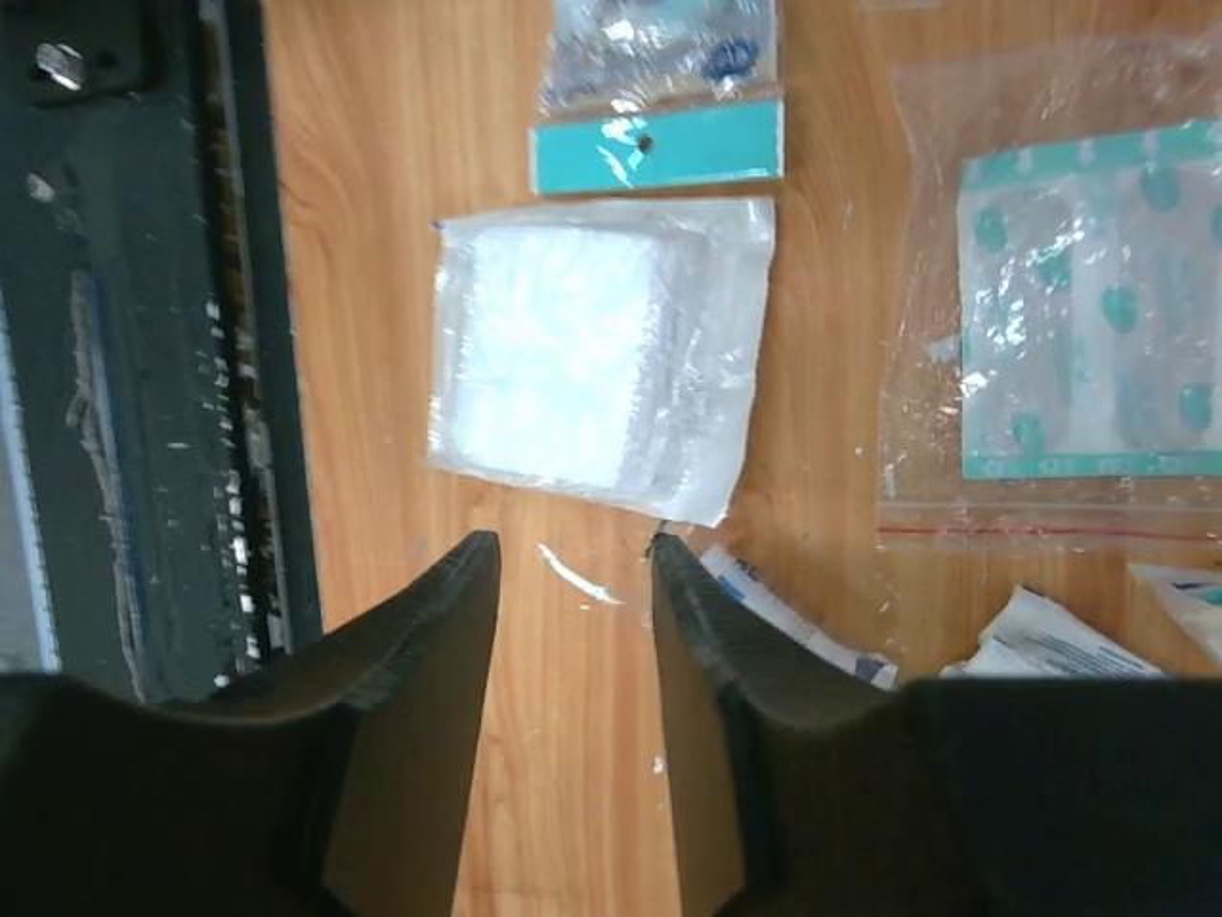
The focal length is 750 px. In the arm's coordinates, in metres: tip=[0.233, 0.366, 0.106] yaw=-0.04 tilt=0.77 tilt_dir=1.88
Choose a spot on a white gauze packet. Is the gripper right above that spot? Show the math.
White gauze packet: at (600, 323)
Where the gripper would land: (670, 477)
Error right in the picture: about -0.023 m
Error up in the picture: about 0.046 m
Picture right, in the arm's axes = (cos(yaw), sin(yaw)) = (cos(-0.04), sin(-0.04)) = (0.999, -0.040)
Picture up, in the arm's axes = (-sin(yaw), cos(yaw)) = (0.040, 0.999)
Move = error right * picture right + error up * picture up = -0.023 * (0.999, -0.040) + 0.046 * (0.040, 0.999) = (-0.021, 0.047) m
Goal = tip + move = (0.233, 0.366) + (-0.021, 0.047) = (0.212, 0.413) m
Length of the move = sqrt((-0.021)^2 + 0.047^2) = 0.051 m
Lined up (within 0.02 m)? 0.051 >= 0.02, so no
